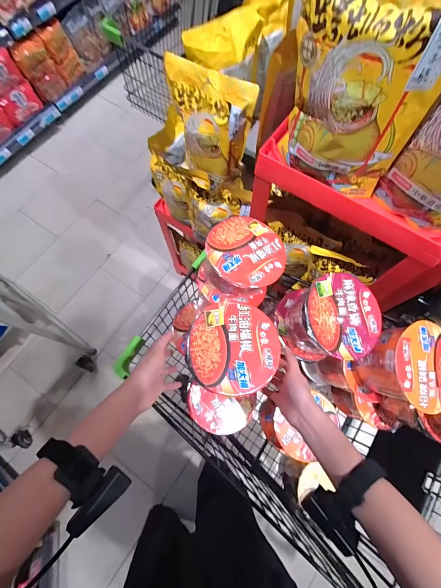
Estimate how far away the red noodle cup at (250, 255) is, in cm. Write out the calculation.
Edges: (205, 255), (286, 255)
Physical size ≈ 15.2 cm
Size in the image = 286 - 205 = 81 px
Focal length ≈ 290 px
Distance from the camera = focal length * physical size / size in the image = 290 * 15.2 / 81 = 54.4 cm
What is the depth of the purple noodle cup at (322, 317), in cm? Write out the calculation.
Edges: (277, 317), (381, 317)
Physical size ≈ 19.7 cm
Size in the image = 381 - 277 = 104 px
Distance from the camera = focal length * physical size / size in the image = 290 * 19.7 / 104 = 54.9 cm
